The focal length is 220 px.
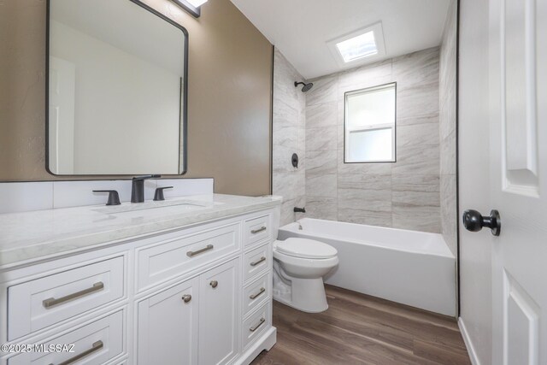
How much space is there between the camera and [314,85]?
3047mm

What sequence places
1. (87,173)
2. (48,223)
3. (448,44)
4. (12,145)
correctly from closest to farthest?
(48,223) < (12,145) < (87,173) < (448,44)

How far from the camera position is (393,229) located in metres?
2.46

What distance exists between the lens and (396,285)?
6.03ft

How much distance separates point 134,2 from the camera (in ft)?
3.96

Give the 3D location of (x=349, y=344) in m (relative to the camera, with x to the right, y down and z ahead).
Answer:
(0.49, 1.04, 1.40)

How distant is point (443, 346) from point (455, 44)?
2.09m

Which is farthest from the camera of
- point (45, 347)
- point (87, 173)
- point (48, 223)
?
point (87, 173)

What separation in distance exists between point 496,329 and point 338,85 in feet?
9.23

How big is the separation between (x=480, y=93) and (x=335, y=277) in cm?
176

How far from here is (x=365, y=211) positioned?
267 centimetres

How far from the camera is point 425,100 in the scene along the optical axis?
236cm

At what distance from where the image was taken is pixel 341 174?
9.30 feet

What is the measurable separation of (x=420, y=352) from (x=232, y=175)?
1.75 meters

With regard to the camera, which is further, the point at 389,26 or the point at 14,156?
the point at 389,26

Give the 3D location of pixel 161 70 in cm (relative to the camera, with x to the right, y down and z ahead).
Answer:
(-70, -69, 134)

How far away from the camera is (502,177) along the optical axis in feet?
1.79

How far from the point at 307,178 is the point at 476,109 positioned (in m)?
2.06

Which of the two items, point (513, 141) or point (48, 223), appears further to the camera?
point (48, 223)

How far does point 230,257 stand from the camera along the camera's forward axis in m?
1.03

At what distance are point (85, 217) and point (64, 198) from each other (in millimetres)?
304

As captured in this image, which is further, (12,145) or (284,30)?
(284,30)

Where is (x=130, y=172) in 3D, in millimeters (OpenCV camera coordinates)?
(-781, -56, 1184)
